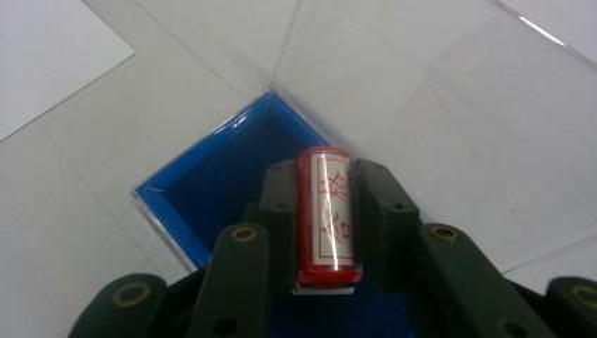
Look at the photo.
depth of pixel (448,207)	6 in
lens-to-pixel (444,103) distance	7 in
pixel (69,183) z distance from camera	6 in
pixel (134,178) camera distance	6 in
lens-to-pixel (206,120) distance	7 in
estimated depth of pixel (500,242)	6 in
